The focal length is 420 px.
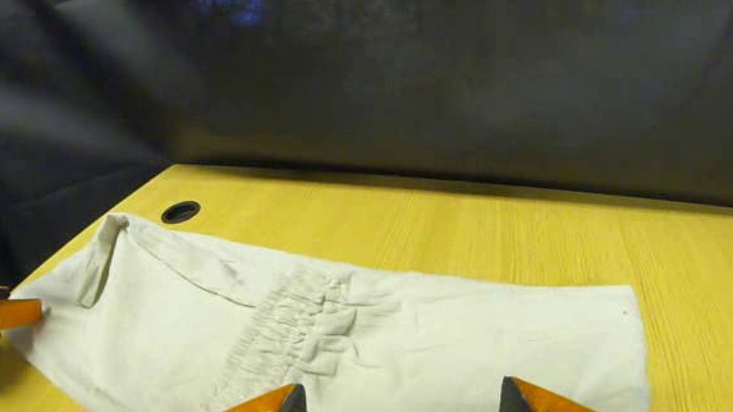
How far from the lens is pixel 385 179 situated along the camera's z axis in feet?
1.765

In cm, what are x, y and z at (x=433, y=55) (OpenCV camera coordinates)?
(6.5, -17.5, 39.2)

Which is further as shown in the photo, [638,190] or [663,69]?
[638,190]

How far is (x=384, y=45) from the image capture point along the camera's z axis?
397 millimetres

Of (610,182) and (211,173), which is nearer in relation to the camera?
(610,182)

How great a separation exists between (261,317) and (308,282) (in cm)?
5.9

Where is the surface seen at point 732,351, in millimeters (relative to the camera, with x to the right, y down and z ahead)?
(307, 137, 223)

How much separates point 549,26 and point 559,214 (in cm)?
24.0

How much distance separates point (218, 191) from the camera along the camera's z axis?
1.798 ft

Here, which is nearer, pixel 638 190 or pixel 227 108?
pixel 638 190

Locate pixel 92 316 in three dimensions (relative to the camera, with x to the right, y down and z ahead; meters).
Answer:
(-0.276, 0.120, 0.331)

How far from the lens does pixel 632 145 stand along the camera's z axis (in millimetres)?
383

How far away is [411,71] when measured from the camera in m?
0.409

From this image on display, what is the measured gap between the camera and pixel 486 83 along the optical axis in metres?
0.397

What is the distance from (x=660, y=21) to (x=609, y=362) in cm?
36.6

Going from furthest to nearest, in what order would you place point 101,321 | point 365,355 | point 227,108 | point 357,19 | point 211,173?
point 211,173, point 227,108, point 357,19, point 101,321, point 365,355

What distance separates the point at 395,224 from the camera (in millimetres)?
447

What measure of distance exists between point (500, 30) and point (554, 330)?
31.5cm

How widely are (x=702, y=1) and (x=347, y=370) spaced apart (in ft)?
1.692

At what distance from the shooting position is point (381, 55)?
40.5cm

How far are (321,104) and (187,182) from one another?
0.265 metres

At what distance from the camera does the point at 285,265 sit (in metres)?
0.388

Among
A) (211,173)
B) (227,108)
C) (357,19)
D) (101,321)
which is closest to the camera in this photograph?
(101,321)
